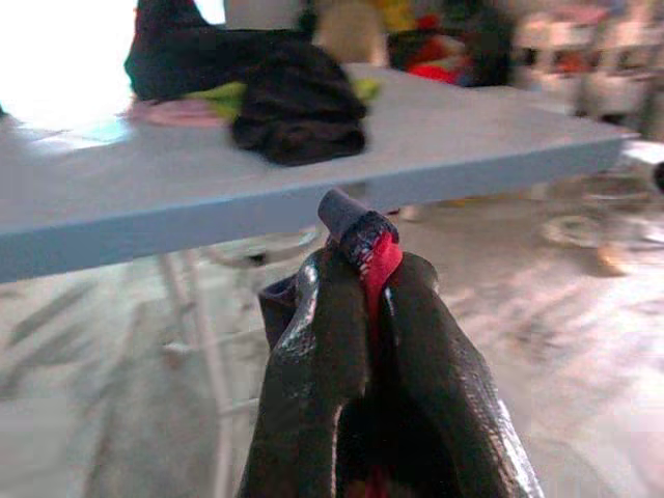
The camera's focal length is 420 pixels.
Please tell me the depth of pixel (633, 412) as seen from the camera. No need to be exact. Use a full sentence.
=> The camera is separated from pixel (633, 412) by 92 cm.
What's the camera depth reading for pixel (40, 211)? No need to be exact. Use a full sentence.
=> Pixel (40, 211) has a depth from the camera of 32 cm.
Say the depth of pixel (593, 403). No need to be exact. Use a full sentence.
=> Measured from the camera, pixel (593, 403) is 94 cm away.
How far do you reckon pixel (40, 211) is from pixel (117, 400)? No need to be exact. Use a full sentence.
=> Measured in 3D, the distance from pixel (40, 211) to pixel (117, 400) is 85 cm.
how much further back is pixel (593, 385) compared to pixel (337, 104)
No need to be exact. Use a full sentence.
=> Behind pixel (337, 104), at a greater camera distance, sits pixel (593, 385), by 48 cm.
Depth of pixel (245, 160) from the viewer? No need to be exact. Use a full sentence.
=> Measured from the camera, pixel (245, 160) is 41 cm away.
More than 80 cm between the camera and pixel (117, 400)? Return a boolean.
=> True
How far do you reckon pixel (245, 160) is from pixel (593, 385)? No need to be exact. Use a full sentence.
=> Measured point to point, pixel (245, 160) and pixel (593, 385) are 99 cm apart.
